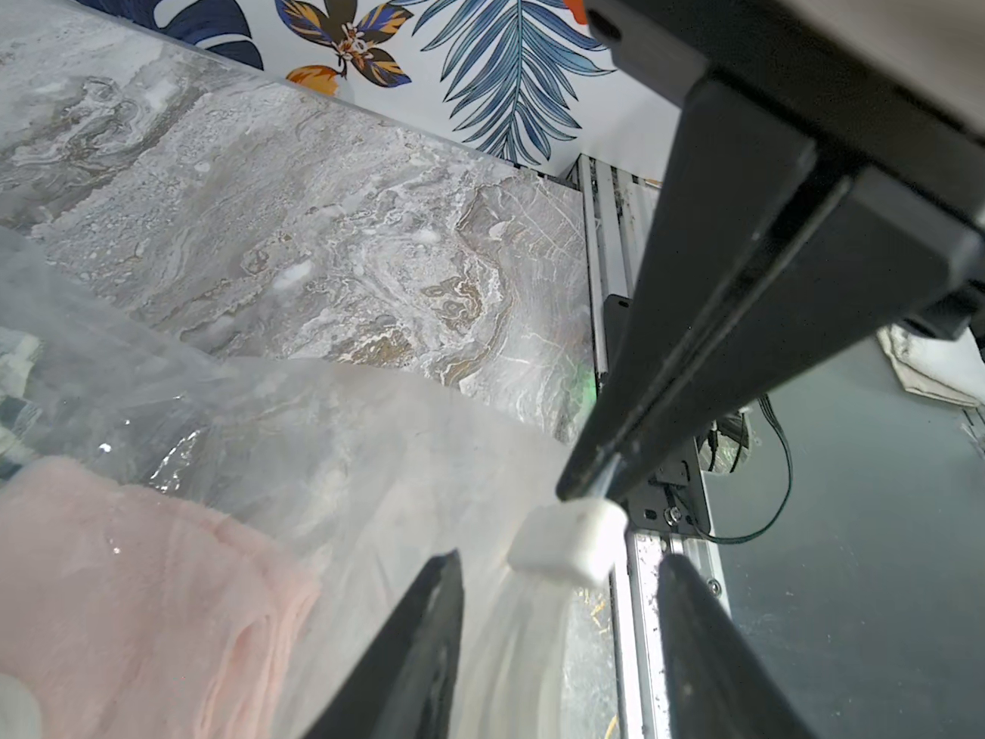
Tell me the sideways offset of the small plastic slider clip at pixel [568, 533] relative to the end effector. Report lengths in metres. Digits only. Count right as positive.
+0.001
